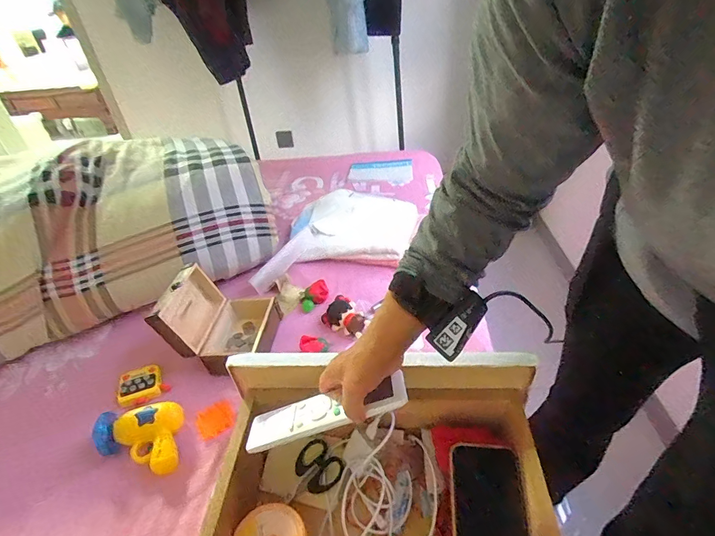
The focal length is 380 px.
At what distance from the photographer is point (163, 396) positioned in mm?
642

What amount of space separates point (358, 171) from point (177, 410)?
2.902 feet

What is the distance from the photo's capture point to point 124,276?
71.3cm

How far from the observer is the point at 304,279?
0.84 m

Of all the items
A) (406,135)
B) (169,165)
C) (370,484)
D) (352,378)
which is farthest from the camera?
(406,135)

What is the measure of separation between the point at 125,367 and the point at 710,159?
2.514 feet

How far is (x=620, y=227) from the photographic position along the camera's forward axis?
0.39 metres

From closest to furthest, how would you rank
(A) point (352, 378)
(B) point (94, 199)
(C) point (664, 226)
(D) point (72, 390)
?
(C) point (664, 226) → (A) point (352, 378) → (D) point (72, 390) → (B) point (94, 199)

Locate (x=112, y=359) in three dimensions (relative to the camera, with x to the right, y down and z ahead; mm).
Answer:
(-431, 160, 669)

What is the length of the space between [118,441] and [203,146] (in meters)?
0.68

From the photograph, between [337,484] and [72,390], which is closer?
[337,484]

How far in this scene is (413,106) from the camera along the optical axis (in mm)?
1809

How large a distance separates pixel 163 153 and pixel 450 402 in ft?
2.74

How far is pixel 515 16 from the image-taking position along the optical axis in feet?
0.66

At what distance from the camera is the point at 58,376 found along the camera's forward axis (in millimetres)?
686

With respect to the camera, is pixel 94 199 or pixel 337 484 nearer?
pixel 337 484

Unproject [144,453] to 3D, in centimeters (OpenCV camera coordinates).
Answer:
(-30.3, 26.4, 54.2)

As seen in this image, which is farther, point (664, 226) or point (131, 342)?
point (131, 342)

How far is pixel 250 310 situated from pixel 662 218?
0.68 metres

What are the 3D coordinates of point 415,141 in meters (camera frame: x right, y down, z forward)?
(0.289, -0.631, 1.902)

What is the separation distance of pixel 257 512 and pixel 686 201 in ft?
1.58

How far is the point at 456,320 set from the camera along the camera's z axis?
14.78 inches

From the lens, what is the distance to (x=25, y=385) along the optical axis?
68.7 centimetres
